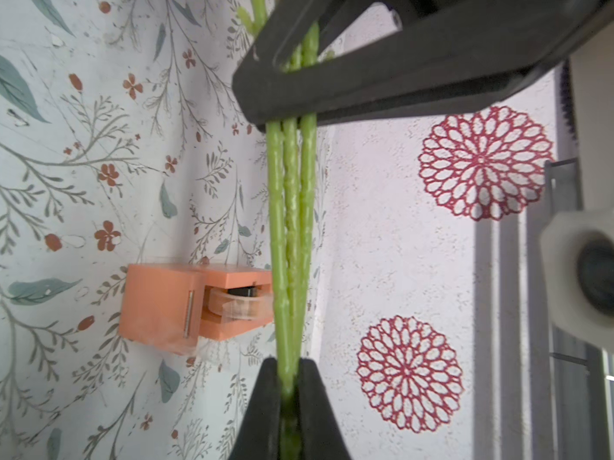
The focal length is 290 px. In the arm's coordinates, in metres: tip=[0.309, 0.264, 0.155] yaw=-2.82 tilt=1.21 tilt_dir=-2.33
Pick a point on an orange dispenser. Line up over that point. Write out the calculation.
Orange dispenser: at (178, 304)
Going straight down, the gripper lands at: (43, 312)
Offset right in the picture ≈ 0.043 m
Offset up in the picture ≈ -0.001 m
Picture right, in the arm's axes = (cos(yaw), sin(yaw)) = (cos(-2.82), sin(-2.82)) = (-0.949, -0.316)
Picture up, in the arm's axes = (-sin(yaw), cos(yaw)) = (0.316, -0.949)
Move = offset right × picture right + offset up × picture up = 0.043 × (-0.949, -0.316) + (-0.001) × (0.316, -0.949) = (-0.041, -0.013) m
Target = tip + move = (0.309, 0.264) + (-0.041, -0.013) = (0.268, 0.251) m
Length of the move = √((-0.041)² + (-0.013)²) = 0.043 m
Lined up already (within 0.02 m)? 0.043 ≥ 0.02, so no
